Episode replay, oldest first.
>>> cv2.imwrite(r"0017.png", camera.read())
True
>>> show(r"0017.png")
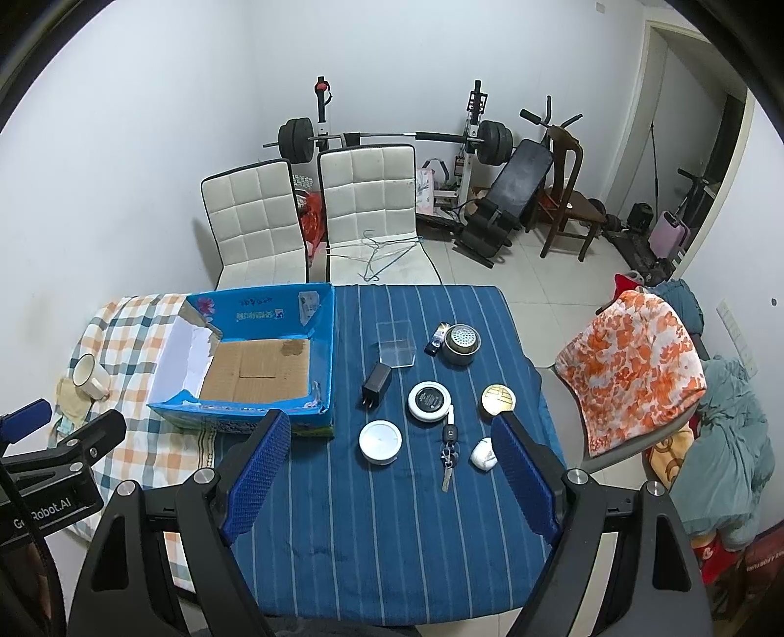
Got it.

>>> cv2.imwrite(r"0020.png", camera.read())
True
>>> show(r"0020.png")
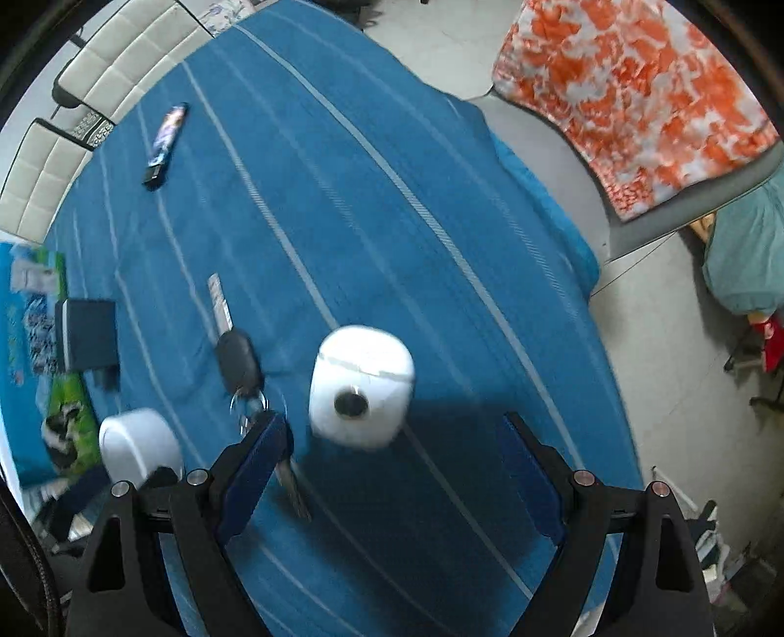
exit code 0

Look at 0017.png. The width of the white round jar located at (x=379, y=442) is 6.8 centimeters.
